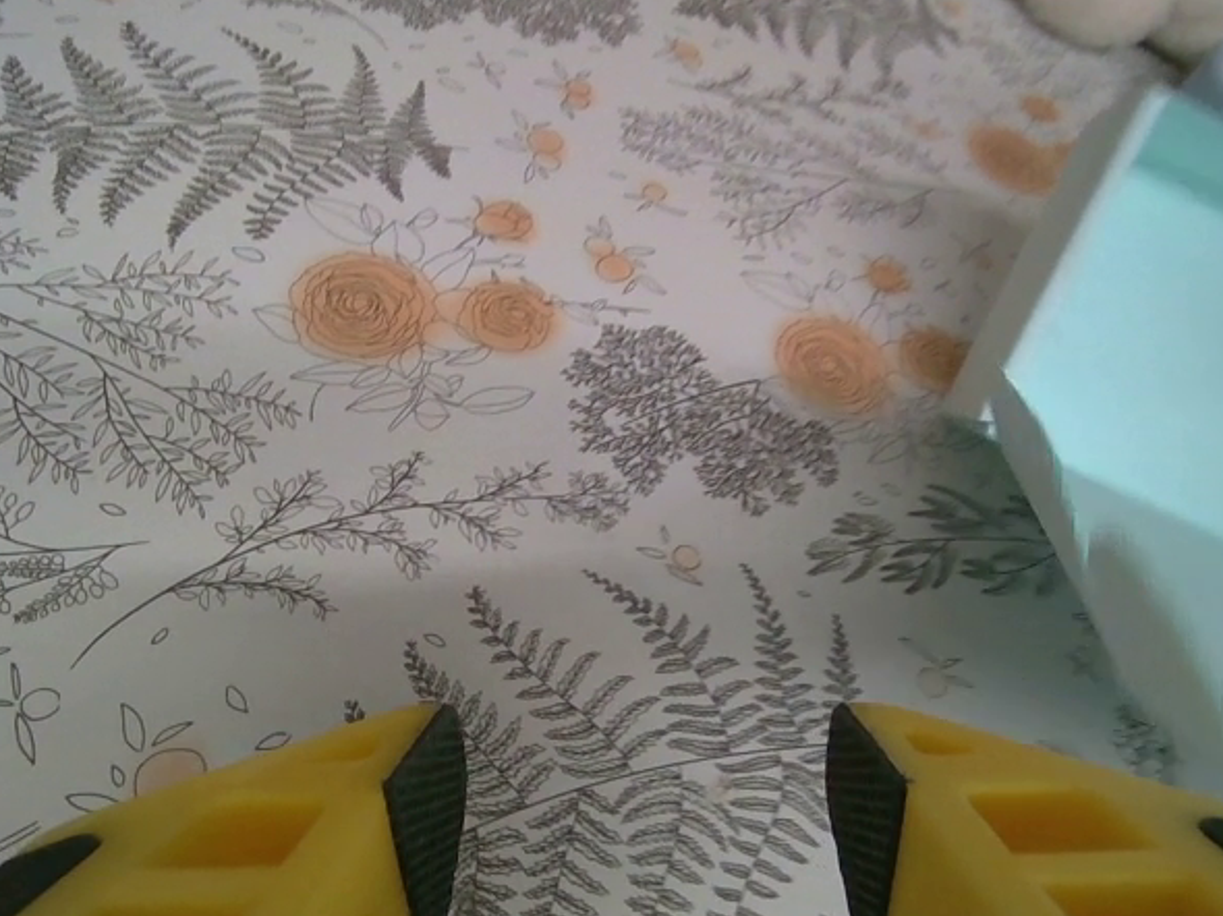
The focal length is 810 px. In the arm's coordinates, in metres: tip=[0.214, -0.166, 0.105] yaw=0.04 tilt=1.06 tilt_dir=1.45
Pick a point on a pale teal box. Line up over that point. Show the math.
Pale teal box: pixel (1124, 374)
Going straight down, the gripper lands at: (523, 847)
Error right in the picture ≈ 0.165 m
Error up in the picture ≈ 0.125 m
Picture right, in the arm's axes = (cos(yaw), sin(yaw)) = (cos(0.04), sin(0.04)) = (0.999, 0.040)
Picture up, in the arm's axes = (-sin(yaw), cos(yaw)) = (-0.040, 0.999)
Move = error right × picture right + error up × picture up = 0.165 × (0.999, 0.040) + 0.125 × (-0.040, 0.999) = (0.160, 0.131) m
New position = tip + move = (0.214, -0.166) + (0.160, 0.131) = (0.374, -0.035) m
Distance to move = √(0.160² + 0.131²) = 0.207 m
Lined up already (within 0.02 m)? 0.207 ≥ 0.02, so no
